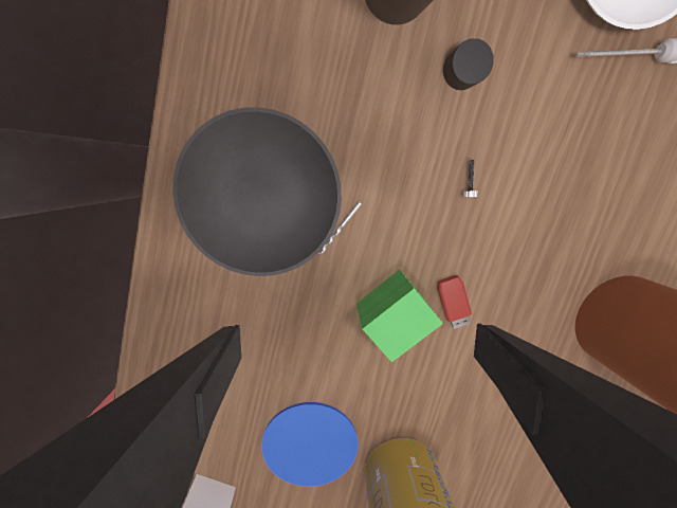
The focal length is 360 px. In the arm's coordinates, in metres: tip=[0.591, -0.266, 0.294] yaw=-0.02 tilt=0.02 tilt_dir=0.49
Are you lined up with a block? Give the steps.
Block: pixel (396, 315)
Where the gripper would land: (336, 234)
Error right in the picture ≈ 0.044 m
Error up in the picture ≈ -0.053 m
Picture right, in the arm's axes = (cos(yaw), sin(yaw)) = (cos(-0.02), sin(-0.02)) = (1.000, -0.020)
Picture up, in the arm's axes = (-sin(yaw), cos(yaw)) = (0.020, 1.000)
Move = error right × picture right + error up × picture up = 0.044 × (1.000, -0.020) + (-0.053) × (0.020, 1.000) = (0.043, -0.054) m
New position = tip + move = (0.591, -0.266) + (0.043, -0.054) = (0.634, -0.320) m
Length of the move = √(0.043² + (-0.054)²) = 0.069 m
Lined up (within 0.02 m)? 0.069 ≥ 0.02, so no
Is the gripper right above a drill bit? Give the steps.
Drill bit: pixel (342, 224)
Where the gripper would land: (336, 234)
Error right in the picture ≈ 0.005 m
Error up in the picture ≈ 0.008 m
Picture right, in the arm's axes = (cos(yaw), sin(yaw)) = (cos(-0.02), sin(-0.02)) = (1.000, -0.020)
Picture up, in the arm's axes = (-sin(yaw), cos(yaw)) = (0.020, 1.000)
Move = error right × picture right + error up × picture up = 0.005 × (1.000, -0.020) + 0.008 × (0.020, 1.000) = (0.005, 0.008) m
New position = tip + move = (0.591, -0.266) + (0.005, 0.008) = (0.596, -0.258) m
Length of the move = √(0.005² + 0.008²) = 0.009 m
Lined up (within 0.02 m)? 0.009 < 0.02, so yes
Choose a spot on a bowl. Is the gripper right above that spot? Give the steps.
Bowl: pixel (257, 192)
Where the gripper would land: (336, 234)
Error right in the picture ≈ -0.066 m
Error up in the picture ≈ 0.036 m
Picture right, in the arm's axes = (cos(yaw), sin(yaw)) = (cos(-0.02), sin(-0.02)) = (1.000, -0.020)
Picture up, in the arm's axes = (-sin(yaw), cos(yaw)) = (0.020, 1.000)
Move = error right × picture right + error up × picture up = -0.066 × (1.000, -0.020) + 0.036 × (0.020, 1.000) = (-0.065, 0.037) m
New position = tip + move = (0.591, -0.266) + (-0.065, 0.037) = (0.526, -0.229) m
Length of the move = √((-0.065)² + 0.037²) = 0.075 m
Lined up (within 0.02 m)? 0.075 ≥ 0.02, so no
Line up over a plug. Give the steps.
Plug: pixel (454, 301)
Where the gripper would land: (336, 234)
Error right in the picture ≈ 0.105 m
Error up in the picture ≈ -0.058 m
Picture right, in the arm's axes = (cos(yaw), sin(yaw)) = (cos(-0.02), sin(-0.02)) = (1.000, -0.020)
Picture up, in the arm's axes = (-sin(yaw), cos(yaw)) = (0.020, 1.000)
Move = error right × picture right + error up × picture up = 0.105 × (1.000, -0.020) + (-0.058) × (0.020, 1.000) = (0.104, -0.060) m
New position = tip + move = (0.591, -0.266) + (0.104, -0.060) = (0.695, -0.326) m
Length of the move = √(0.104² + (-0.060)²) = 0.120 m
Lined up before moving (within 0.02 m)? 0.120 ≥ 0.02, so no
